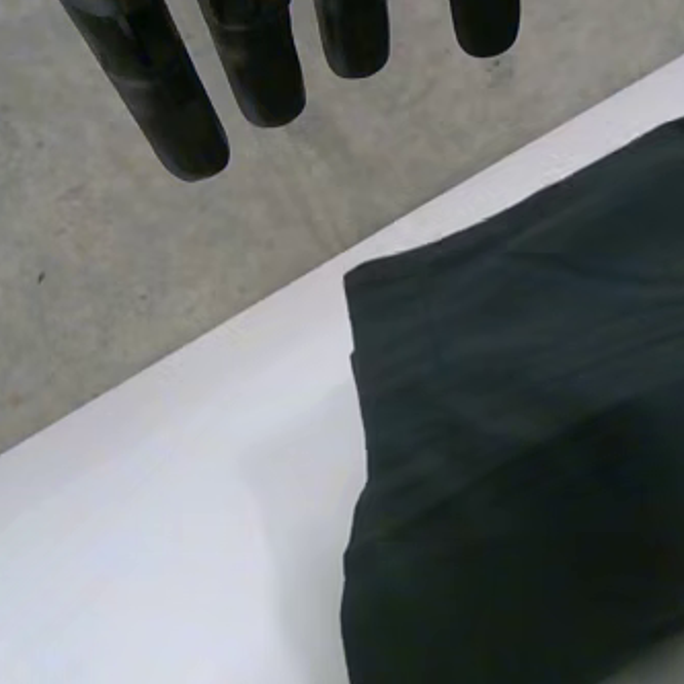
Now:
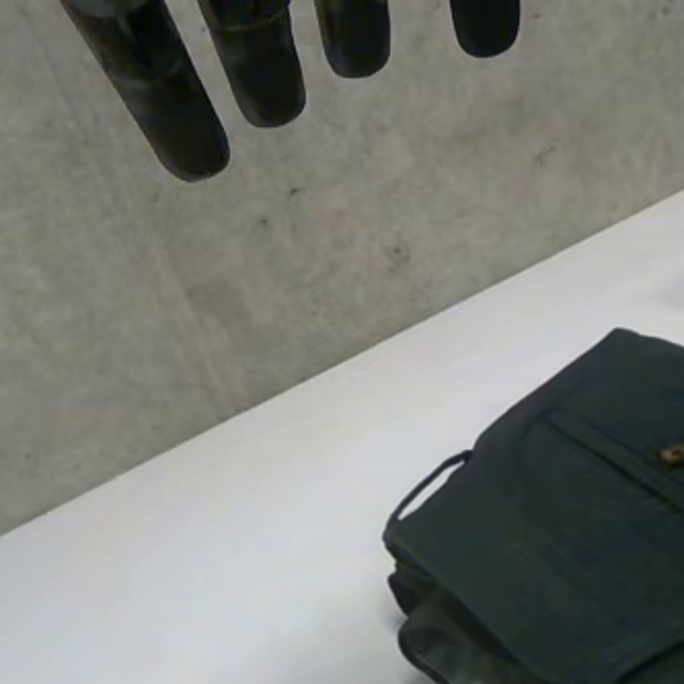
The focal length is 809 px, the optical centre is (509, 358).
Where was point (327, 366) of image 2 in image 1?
[434, 195]
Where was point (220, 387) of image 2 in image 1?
[325, 221]
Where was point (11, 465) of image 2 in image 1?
[128, 308]
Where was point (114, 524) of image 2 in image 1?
[230, 353]
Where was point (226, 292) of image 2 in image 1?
[321, 117]
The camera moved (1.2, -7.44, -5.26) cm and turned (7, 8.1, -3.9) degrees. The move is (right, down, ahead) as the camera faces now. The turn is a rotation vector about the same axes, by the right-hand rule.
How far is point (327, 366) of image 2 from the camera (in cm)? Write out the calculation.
In image 1: (434, 195)
Lens distortion: small
Without the rotation = (434, 195) rotated by (-7, -8.1, 3.9) degrees = (327, 285)
Shift in y = 285 - 366 = -81 px
Pixels from centre = 285 - 358 = -73 px
Depth = (focal length · move down - pixels from centre · move ahead) / shift = (809 · (-7.44) - (-73) · (-5.26)) / (-81) = (-6018.96 - 383.98) / (-81) = -6402.94 / (-81) = 79.0 cm
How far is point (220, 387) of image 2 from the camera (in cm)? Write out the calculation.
In image 1: (325, 221)
Lens distortion: small
Without the rotation = (325, 221) rotated by (-7, -8.1, 3.9) degrees = (210, 301)
Shift in y = 301 - 387 = -86 px
Pixels from centre = 301 - 358 = -57 px
Depth = (focal length · move down - pixels from centre · move ahead) / shift = (809 · (-7.44) - (-57) · (-5.26)) / (-86) = (-6018.96 - 299.82) / (-86) = -6318.78 / (-86) = 73.5 cm
